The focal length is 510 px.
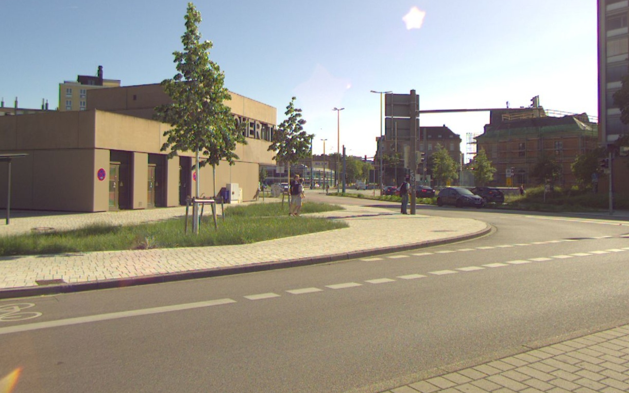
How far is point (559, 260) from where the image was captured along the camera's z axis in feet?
31.9

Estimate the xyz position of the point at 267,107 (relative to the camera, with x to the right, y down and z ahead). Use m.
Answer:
(-3.95, -7.01, 41.27)

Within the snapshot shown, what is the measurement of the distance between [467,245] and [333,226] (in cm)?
527

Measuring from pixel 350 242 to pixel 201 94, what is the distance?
5.68 m

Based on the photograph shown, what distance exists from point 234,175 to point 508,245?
85.6ft

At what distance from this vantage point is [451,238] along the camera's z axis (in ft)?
44.5

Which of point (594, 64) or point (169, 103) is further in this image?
point (594, 64)

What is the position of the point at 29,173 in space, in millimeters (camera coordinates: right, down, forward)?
(-13846, -1042, 23195)

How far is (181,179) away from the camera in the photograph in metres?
30.1

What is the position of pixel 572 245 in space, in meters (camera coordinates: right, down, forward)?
(5.71, 1.03, 12.20)

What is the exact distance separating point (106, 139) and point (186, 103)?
39.2 feet

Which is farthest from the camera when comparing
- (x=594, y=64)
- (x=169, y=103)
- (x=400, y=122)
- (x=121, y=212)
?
(x=594, y=64)

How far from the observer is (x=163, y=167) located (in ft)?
90.7

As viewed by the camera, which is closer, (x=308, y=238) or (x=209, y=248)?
(x=209, y=248)

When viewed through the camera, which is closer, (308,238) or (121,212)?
(308,238)

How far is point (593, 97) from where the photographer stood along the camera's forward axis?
78415mm

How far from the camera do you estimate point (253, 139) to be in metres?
39.0

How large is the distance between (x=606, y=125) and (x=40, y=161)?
7744cm

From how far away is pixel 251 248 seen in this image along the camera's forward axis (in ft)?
34.2

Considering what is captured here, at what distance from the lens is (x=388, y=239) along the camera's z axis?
39.8ft

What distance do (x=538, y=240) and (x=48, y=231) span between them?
12979mm

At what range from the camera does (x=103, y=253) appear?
978cm

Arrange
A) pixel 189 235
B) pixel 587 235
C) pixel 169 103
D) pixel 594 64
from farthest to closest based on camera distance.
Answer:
pixel 594 64 → pixel 587 235 → pixel 169 103 → pixel 189 235
